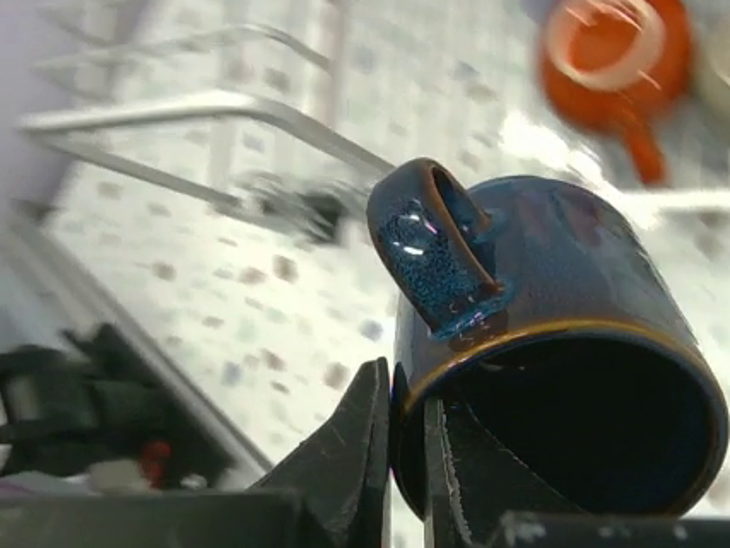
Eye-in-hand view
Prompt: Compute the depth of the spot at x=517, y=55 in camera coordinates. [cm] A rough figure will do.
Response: 46 centimeters, roughly.

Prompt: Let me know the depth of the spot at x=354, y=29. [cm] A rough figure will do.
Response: About 54 centimeters.

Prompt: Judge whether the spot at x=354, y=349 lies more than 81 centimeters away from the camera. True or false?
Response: false

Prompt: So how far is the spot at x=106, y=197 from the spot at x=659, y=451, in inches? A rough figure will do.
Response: Somewhere around 25 inches.

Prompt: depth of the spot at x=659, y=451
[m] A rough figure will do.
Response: Around 0.13 meters.

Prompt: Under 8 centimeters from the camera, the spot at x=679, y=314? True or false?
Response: false

